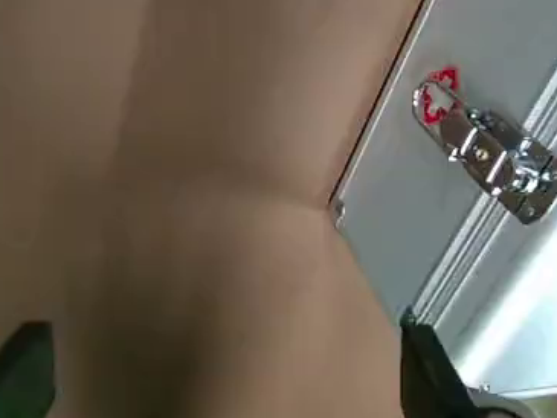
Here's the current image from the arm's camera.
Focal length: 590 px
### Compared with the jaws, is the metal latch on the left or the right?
Confirmed: right.

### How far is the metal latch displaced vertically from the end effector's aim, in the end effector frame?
1.3 inches up.

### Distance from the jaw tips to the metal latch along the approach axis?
Around 4.7 inches to go.

